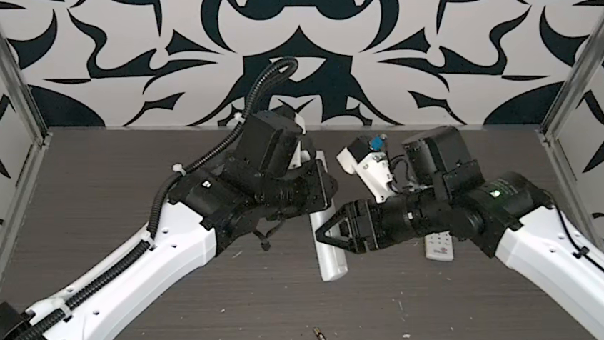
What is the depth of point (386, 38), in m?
1.107
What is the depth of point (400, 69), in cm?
117.2
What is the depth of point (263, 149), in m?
0.579
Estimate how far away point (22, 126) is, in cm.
123.3
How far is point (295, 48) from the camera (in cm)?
111.8
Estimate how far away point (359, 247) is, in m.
0.673
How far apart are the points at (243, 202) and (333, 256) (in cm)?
22.7
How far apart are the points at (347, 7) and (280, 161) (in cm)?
56.5
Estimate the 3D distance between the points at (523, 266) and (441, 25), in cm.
68.5
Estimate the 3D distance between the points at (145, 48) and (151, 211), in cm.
68.0
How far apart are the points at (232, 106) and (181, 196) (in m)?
0.704
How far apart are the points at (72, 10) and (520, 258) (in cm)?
90.9
